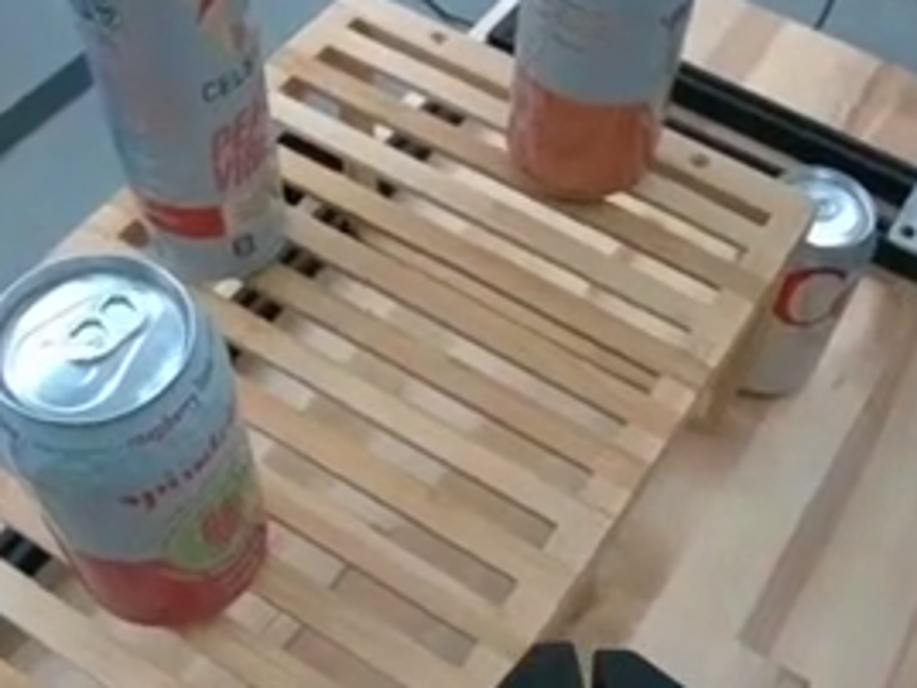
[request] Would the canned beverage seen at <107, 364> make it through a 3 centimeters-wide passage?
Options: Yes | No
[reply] No
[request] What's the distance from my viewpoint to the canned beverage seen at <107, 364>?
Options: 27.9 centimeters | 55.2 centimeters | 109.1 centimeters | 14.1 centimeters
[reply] 27.9 centimeters
